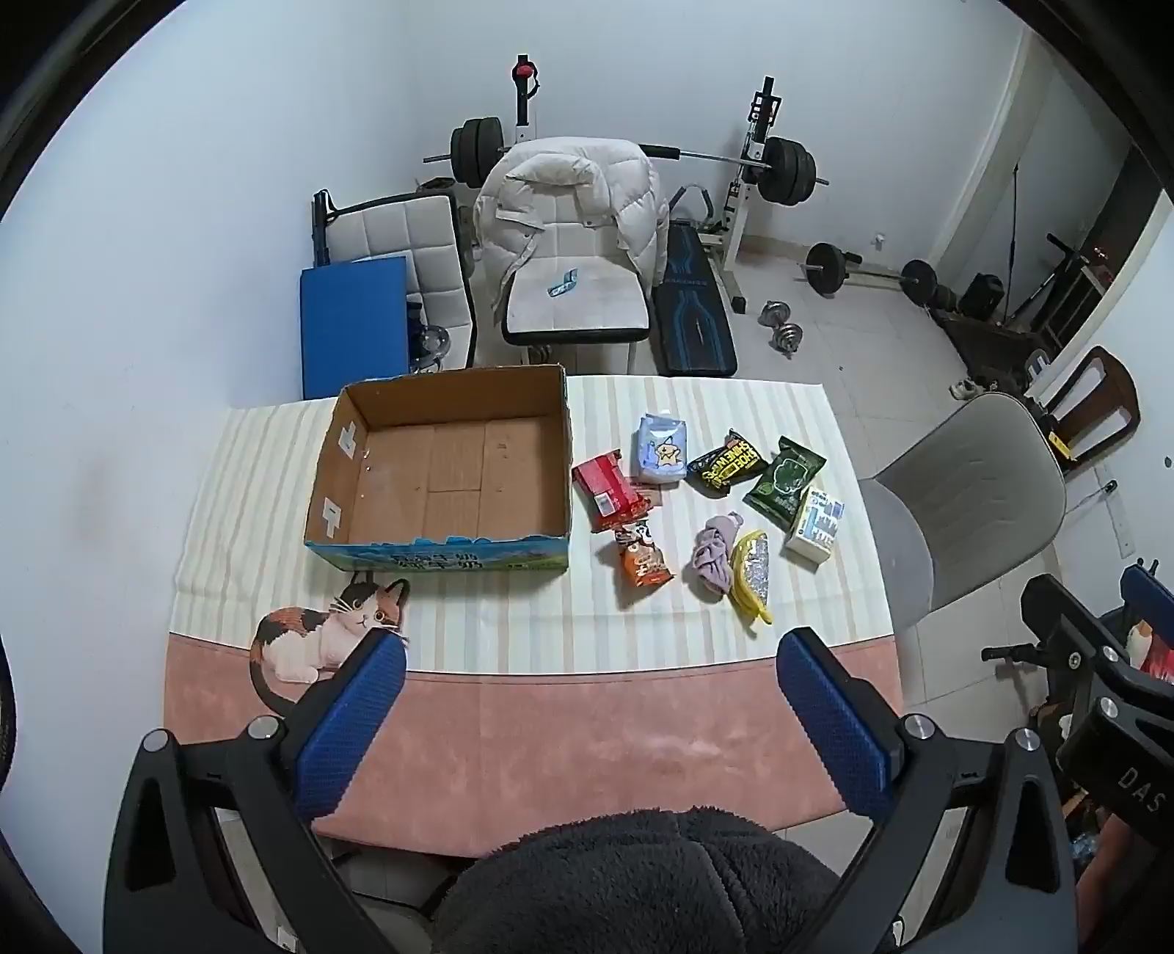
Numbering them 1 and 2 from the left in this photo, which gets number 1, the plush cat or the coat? The plush cat.
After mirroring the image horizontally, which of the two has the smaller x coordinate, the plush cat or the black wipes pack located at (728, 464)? The black wipes pack.
